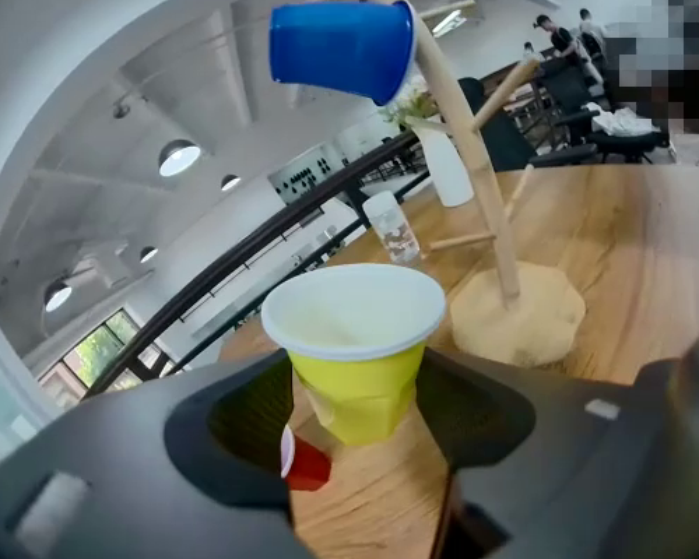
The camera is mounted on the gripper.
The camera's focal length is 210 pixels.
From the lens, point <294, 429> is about 0.26 metres away.
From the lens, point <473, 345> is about 0.21 metres away.
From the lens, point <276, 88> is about 3.43 metres away.
